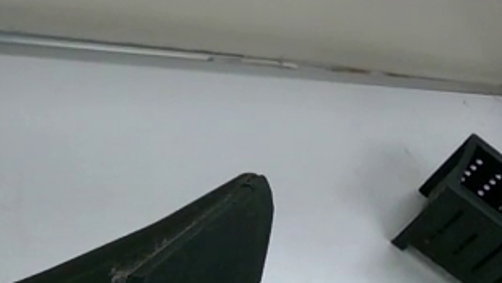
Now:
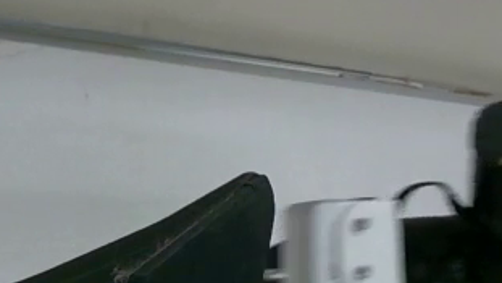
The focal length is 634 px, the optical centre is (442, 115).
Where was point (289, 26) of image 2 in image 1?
[148, 9]
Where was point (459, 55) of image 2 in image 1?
[334, 33]
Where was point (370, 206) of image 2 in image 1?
hidden
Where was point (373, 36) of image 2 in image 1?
[242, 17]
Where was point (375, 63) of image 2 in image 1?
[246, 45]
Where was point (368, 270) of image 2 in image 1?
out of view
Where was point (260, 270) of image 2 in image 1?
on the gripper
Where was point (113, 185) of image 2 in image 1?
out of view
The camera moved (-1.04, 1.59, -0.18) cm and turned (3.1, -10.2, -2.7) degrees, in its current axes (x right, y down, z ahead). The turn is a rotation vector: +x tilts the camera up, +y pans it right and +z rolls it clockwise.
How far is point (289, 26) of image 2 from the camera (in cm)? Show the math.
In image 1: (148, 9)
Lens distortion: small
Corrected for the turn = (148, 9) rotated by (-3.1, 10.2, 2.7) degrees = (282, 39)
Parallax in y = 39 - 26 = 13 px
Pixels from centre = 39 - 115 = -76 px
Depth = (focal length * move down - pixels from centre * move ahead) / parallax = (634 * 1.59 - (-76) * (-0.18)) / 13 = (1008.06 - 13.68) / 13 = 994.38 / 13 = 76.5 cm
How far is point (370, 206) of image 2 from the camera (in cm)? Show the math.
In image 1: hidden, so can't triangulate
Depth: about 26.7 cm
